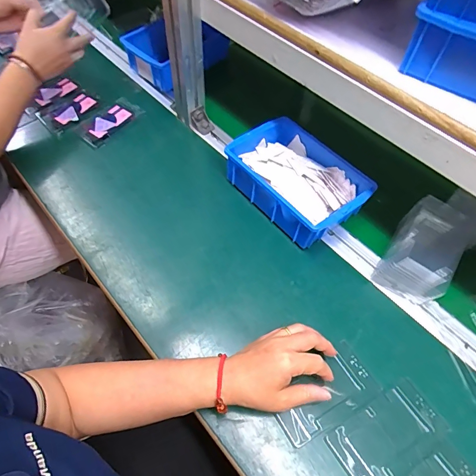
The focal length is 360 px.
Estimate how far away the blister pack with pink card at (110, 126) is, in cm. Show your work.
Edges: (86, 142), (133, 105)
Real size ≈ 11.4 cm
Apparent size = √((133 - 86)² + (142 - 105)²) = 60 px
Distance from the camera = focal length × real size / apparent size = 360 × 11.4 / 60 = 68.4 cm
